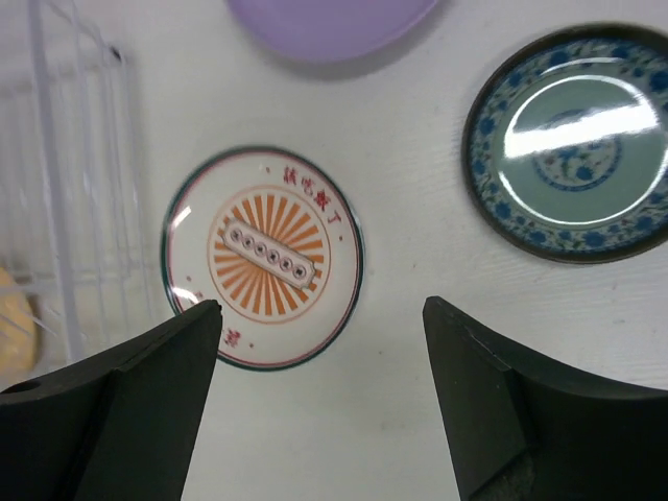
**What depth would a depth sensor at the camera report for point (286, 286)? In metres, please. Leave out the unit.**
0.331

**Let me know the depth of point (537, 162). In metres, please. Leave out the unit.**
0.279

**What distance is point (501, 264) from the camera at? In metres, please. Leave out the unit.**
0.294

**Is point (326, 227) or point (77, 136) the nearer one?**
point (326, 227)

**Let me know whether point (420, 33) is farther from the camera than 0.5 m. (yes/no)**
No

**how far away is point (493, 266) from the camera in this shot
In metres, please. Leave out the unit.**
0.295

